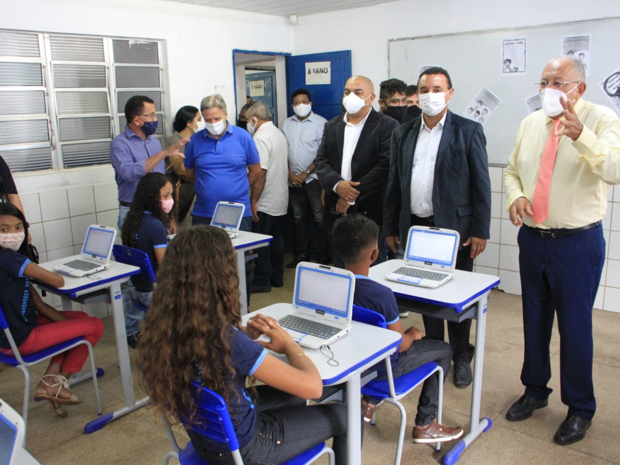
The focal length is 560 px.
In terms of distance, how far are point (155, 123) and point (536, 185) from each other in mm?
2697

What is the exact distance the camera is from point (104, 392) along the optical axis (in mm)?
3261

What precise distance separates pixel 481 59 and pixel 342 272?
10.2 feet

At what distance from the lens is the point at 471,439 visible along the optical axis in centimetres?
257

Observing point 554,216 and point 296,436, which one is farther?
point 554,216

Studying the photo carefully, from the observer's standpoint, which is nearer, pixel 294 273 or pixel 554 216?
pixel 554 216

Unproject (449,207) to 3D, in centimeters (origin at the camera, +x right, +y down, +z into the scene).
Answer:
(73, -13, 296)

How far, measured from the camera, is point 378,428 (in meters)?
2.76

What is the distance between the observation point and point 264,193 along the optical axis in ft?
16.2

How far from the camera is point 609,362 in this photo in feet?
11.1

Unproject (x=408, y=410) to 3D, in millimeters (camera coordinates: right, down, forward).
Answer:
(510, 926, 2919)

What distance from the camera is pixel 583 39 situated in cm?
395

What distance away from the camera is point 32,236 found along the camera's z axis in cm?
392

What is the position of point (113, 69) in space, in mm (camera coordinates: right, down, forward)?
(-1525, -1263, 4348)

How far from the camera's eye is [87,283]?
281 cm

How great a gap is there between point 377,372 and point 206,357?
2.84 ft

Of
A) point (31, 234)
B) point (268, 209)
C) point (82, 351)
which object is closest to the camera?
point (82, 351)

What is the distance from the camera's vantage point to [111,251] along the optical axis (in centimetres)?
312

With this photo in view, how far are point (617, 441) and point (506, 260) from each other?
7.22 ft

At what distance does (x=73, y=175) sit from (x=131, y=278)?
117 centimetres

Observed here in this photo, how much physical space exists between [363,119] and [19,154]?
239cm

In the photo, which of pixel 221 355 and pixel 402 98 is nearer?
pixel 221 355

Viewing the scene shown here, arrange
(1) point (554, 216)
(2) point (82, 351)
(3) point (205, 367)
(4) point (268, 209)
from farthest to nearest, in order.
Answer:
(4) point (268, 209), (2) point (82, 351), (1) point (554, 216), (3) point (205, 367)
